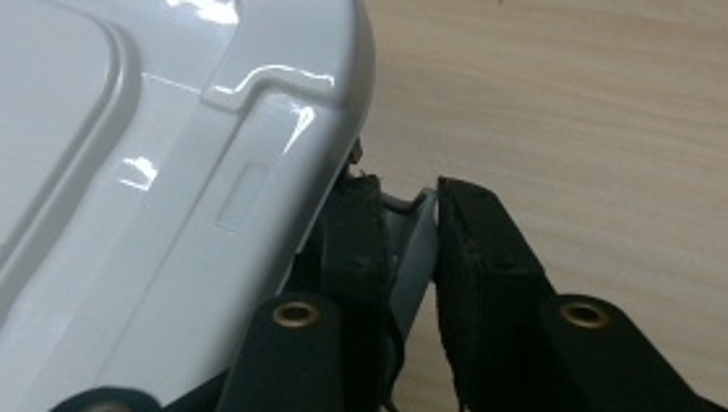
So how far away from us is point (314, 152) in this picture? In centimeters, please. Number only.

10.5

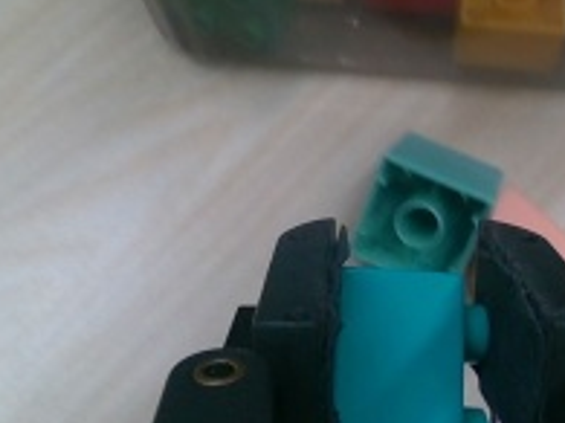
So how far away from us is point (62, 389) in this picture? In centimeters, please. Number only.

17.8

